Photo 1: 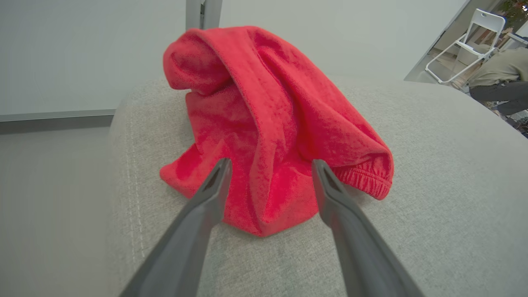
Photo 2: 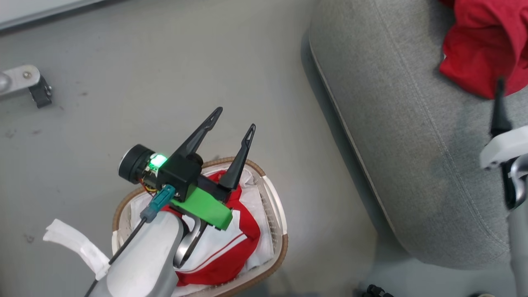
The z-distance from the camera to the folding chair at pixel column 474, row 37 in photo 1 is 193.0 cm.
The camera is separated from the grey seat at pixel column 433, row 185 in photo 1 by 23.7 cm.
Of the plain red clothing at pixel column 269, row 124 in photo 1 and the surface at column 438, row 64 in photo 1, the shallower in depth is the plain red clothing at pixel column 269, row 124 in photo 1.
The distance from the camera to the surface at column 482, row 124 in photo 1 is 42.9 cm.
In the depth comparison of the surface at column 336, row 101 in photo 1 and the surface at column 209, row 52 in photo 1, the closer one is the surface at column 209, row 52 in photo 1.
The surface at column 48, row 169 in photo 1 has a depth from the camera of 46.6 cm.
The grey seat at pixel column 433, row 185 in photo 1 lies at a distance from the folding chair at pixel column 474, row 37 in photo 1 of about 282.2 cm.
